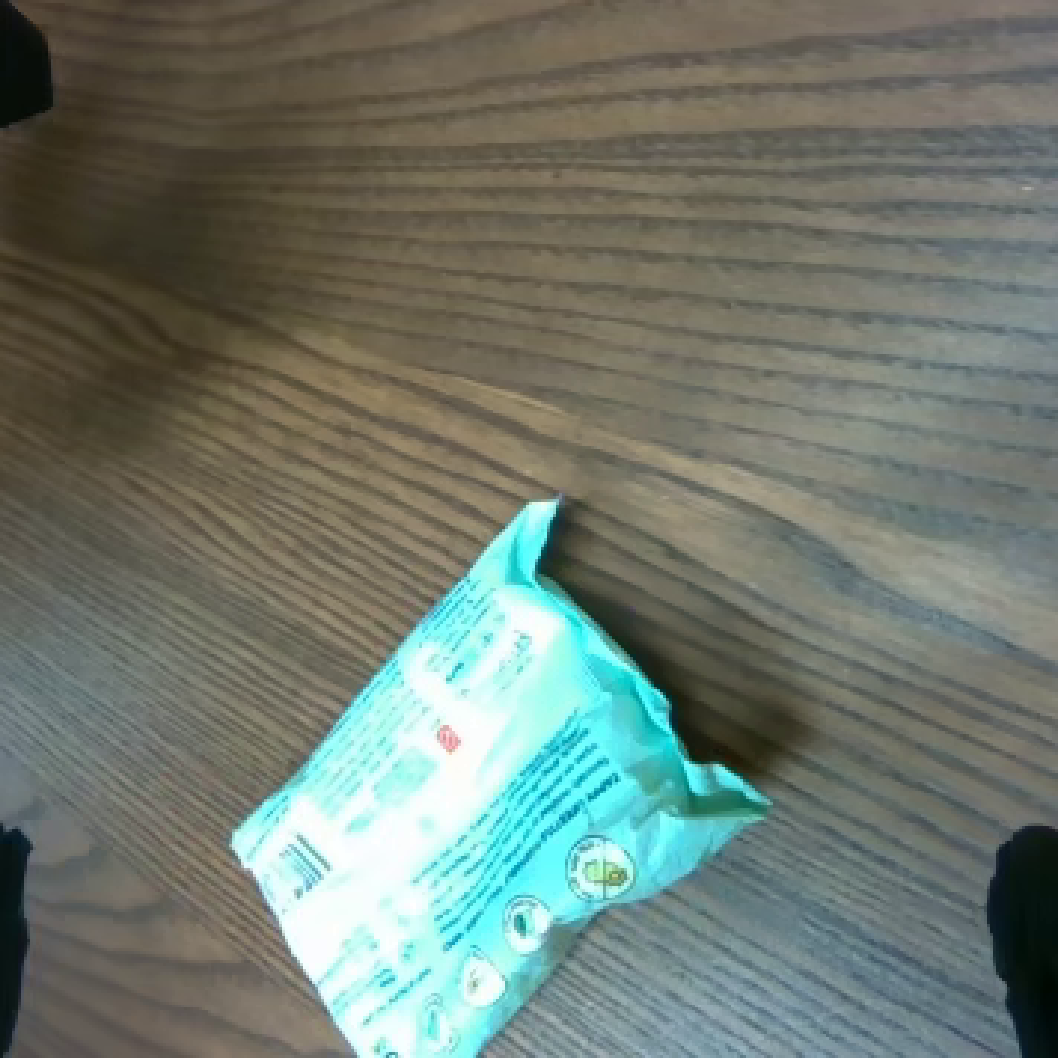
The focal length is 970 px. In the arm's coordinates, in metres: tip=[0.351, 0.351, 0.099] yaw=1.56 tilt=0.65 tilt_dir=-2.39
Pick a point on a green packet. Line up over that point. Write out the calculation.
Green packet: at (497, 806)
Spot straight below the gripper: (785, 713)
Error right in the picture ≈ -0.045 m
Error up in the picture ≈ -0.016 m
Picture right, in the arm's axes = (cos(yaw), sin(yaw)) = (cos(1.56), sin(1.56)) = (0.011, 1.000)
Picture up, in the arm's axes = (-sin(yaw), cos(yaw)) = (-1.000, 0.011)
Move = error right × picture right + error up × picture up = -0.045 × (0.011, 1.000) + (-0.016) × (-1.000, 0.011) = (0.016, -0.045) m
Target = tip + move = (0.351, 0.351) + (0.016, -0.045) = (0.367, 0.306) m
Length of the move = √(0.016² + (-0.045)²) = 0.048 m
Lined up already (within 0.02 m)? 0.048 ≥ 0.02, so no
